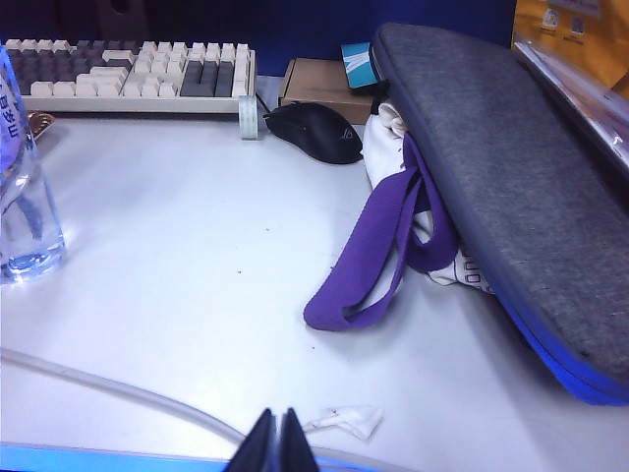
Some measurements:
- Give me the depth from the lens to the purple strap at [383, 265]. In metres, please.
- 0.331 m.
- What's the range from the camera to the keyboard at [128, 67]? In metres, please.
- 0.547 m.
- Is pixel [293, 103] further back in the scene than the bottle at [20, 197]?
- Yes.
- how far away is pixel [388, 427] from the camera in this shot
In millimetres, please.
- 234 mm.
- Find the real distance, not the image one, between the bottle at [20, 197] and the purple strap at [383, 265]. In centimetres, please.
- 24.4 cm.
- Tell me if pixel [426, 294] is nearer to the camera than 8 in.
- No.
